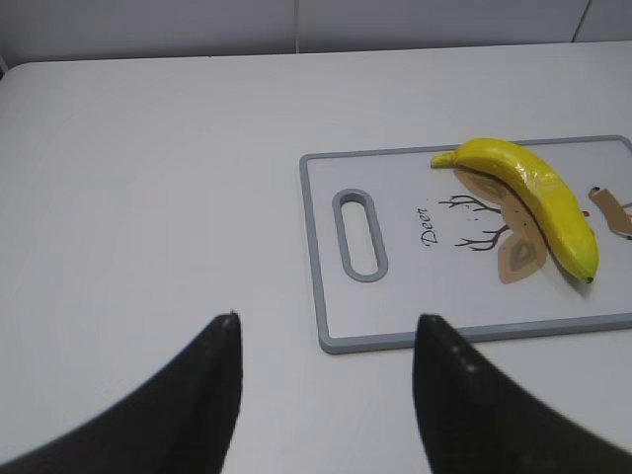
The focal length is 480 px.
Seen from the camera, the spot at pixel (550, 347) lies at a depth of 37.9 centimetres.
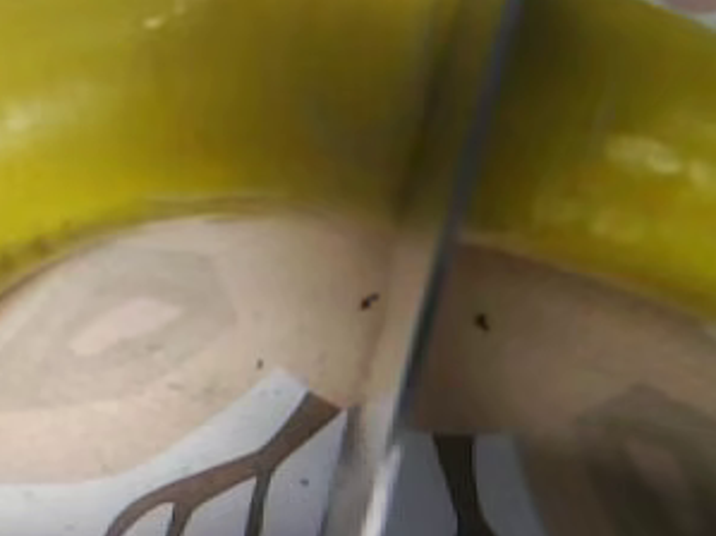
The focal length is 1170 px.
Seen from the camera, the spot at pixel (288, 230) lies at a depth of 15.3 centimetres.
